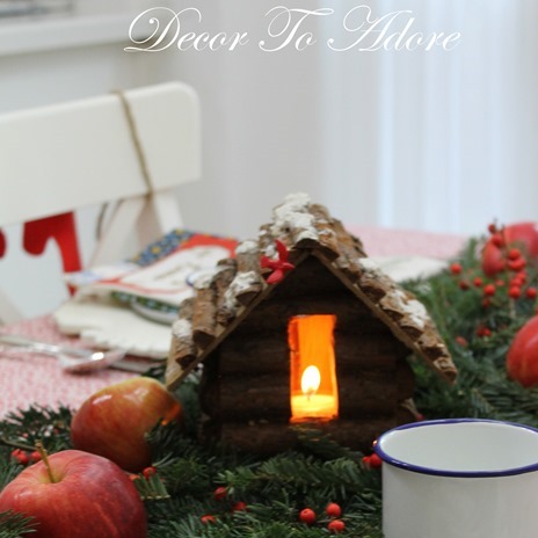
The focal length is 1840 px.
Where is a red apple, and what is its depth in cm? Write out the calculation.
Pixel: (123, 421)
Endpoints: (75, 448), (171, 393)
Size in pixels = sqrt((171 - 75)^2 + (448 - 393)^2) = 111 px
Actual size ≈ 6.5 cm
Distance from the camera = focal length * actual size / size in pixels = 1840 * 6.5 / 111 = 107.7 cm
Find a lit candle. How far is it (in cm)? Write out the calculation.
Pixel: (312, 398)
Endpoints: (307, 365), (315, 416)
Size in pixels = sqrt((315 - 307)^2 + (416 - 365)^2) = 52 px
Actual size ≈ 3.1 cm
Distance from the camera = focal length * actual size / size in pixels = 1840 * 3.1 / 52 = 109.7 cm
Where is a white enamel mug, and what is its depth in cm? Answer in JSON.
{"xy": [470, 514], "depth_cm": 90.7}
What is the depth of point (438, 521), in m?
0.912
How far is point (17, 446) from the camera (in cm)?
111.8
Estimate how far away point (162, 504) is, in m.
1.034
